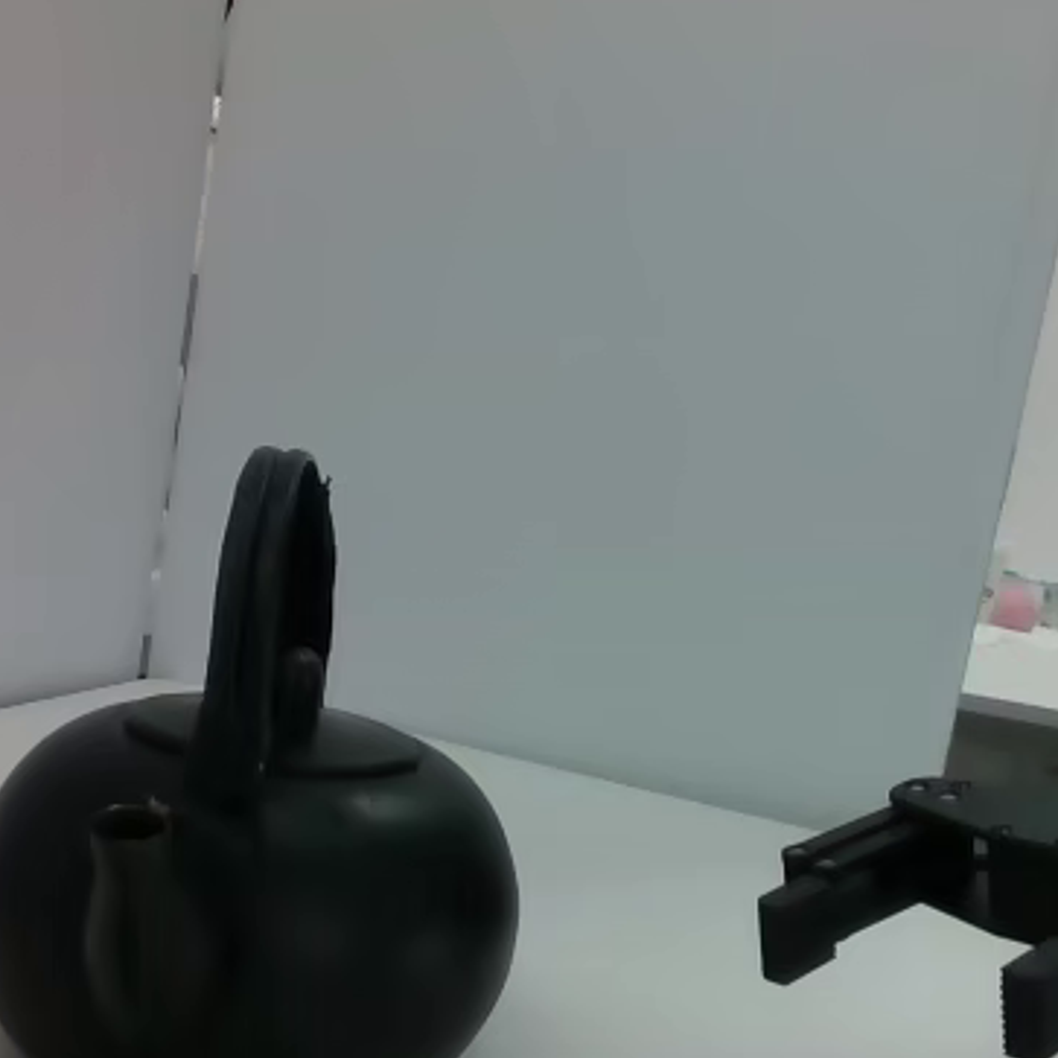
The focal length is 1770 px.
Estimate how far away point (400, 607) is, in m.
0.87
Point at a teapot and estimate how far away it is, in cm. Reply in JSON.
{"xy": [243, 896], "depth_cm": 38.7}
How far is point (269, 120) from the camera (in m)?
0.85
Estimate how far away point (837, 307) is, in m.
0.78
